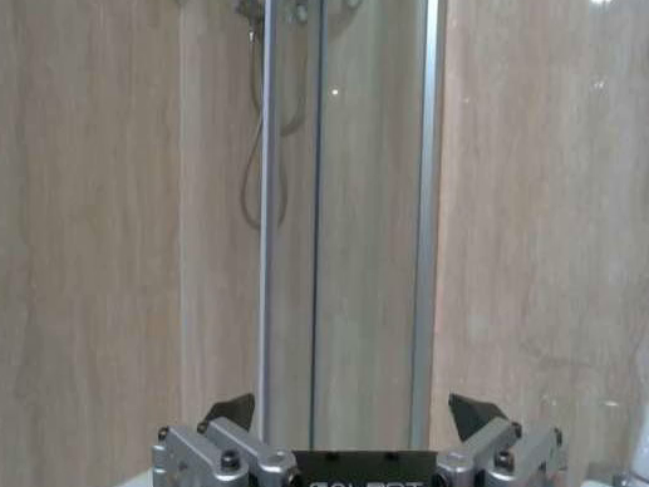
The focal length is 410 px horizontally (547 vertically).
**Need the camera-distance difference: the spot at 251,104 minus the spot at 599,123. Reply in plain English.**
Taking the spot at 599,123 as the reference, the spot at 251,104 is farther away by 18.1 inches.

